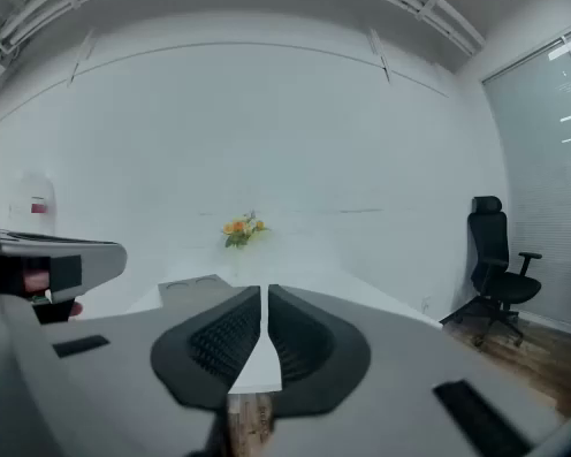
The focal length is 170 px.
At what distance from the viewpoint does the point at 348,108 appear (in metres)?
0.876

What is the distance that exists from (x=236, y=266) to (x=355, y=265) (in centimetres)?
63.4

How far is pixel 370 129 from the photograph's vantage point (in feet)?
3.013

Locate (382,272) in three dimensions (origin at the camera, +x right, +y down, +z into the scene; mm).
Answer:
(589, 273, 1009)

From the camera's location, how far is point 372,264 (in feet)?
3.230

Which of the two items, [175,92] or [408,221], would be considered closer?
[175,92]

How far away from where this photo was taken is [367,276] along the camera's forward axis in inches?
38.76

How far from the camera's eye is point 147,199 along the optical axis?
689 millimetres

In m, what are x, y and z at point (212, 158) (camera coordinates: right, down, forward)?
(-0.348, -0.333, 0.741)

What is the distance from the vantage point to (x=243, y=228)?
2.164 ft

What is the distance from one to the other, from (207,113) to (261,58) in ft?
1.635

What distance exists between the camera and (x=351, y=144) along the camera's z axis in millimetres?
896

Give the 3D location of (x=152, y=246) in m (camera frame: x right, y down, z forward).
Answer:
(-0.644, 0.109, 0.715)

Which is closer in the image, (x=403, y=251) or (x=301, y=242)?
(x=301, y=242)

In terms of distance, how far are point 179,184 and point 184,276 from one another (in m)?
0.452

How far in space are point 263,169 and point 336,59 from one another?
0.959 metres

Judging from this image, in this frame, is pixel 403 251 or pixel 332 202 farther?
pixel 403 251

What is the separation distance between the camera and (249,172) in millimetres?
787

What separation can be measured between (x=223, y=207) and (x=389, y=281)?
42.01 inches

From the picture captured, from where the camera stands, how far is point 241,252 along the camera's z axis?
748mm

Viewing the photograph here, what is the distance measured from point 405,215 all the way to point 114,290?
176.8 centimetres
